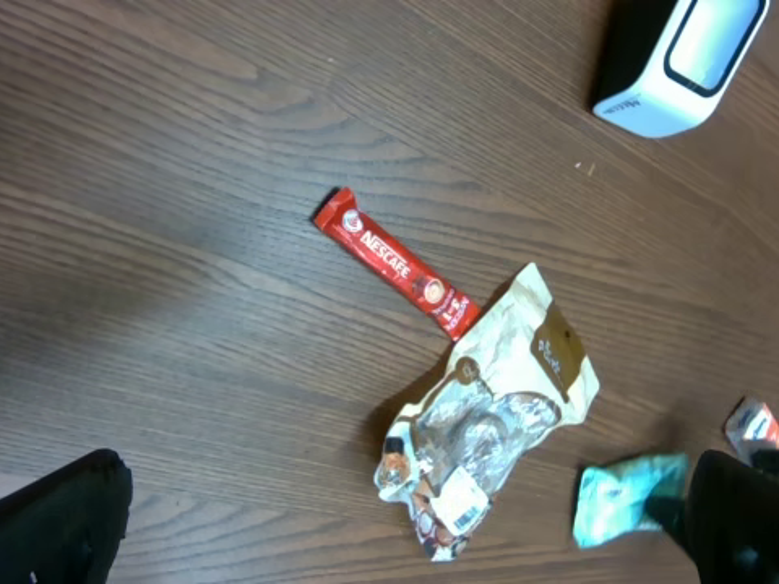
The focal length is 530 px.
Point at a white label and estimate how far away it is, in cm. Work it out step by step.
Pixel: (461, 502)
Endpoints: (442, 520), (477, 485)
Apparent span = sqrt((477 - 442)^2 + (520 - 485)^2) = 49 px
Physical span ≈ 3.9 cm
Distance = focal length * physical span / apparent span = 530 * 3.9 / 49 = 42.2 cm
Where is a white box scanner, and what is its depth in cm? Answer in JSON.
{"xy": [679, 39], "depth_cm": 39.6}
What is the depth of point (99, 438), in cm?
32.4
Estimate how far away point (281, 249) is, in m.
0.358
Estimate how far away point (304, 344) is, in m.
0.374
